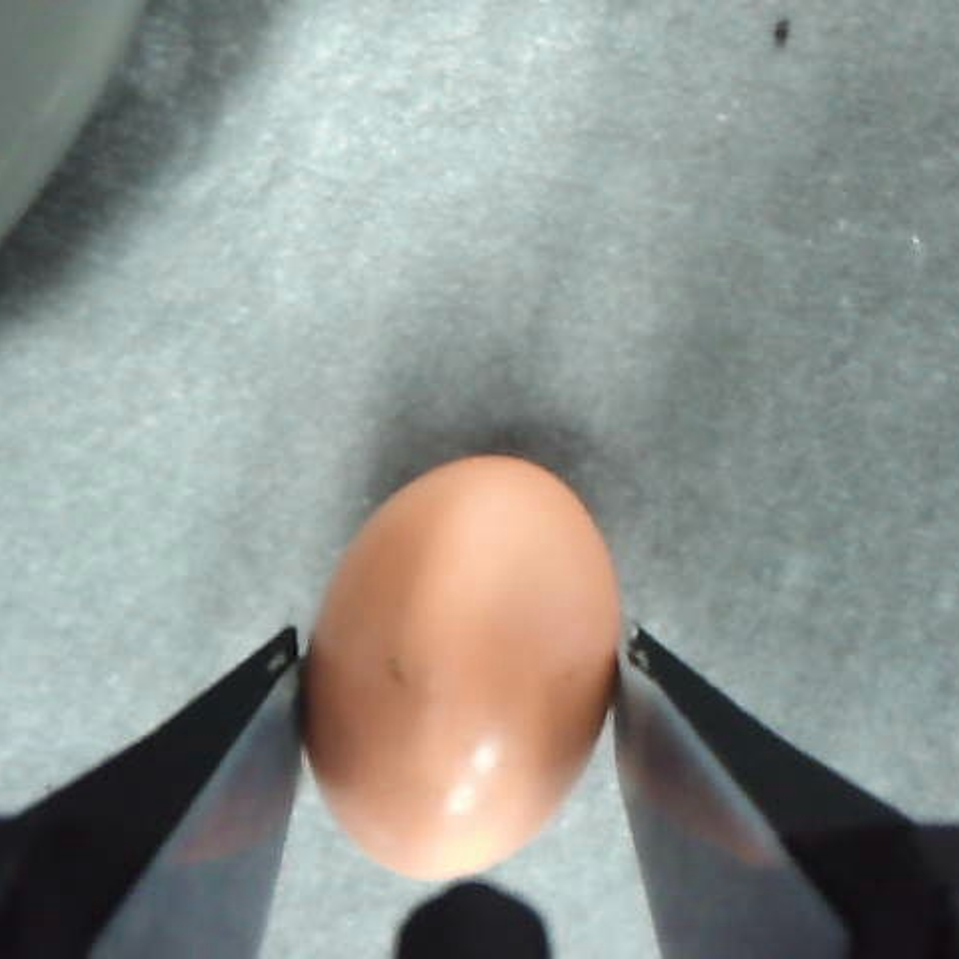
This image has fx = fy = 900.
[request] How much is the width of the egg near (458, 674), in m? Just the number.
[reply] 0.039
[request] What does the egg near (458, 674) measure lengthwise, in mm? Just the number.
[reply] 56
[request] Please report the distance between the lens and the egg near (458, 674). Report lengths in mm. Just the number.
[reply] 106
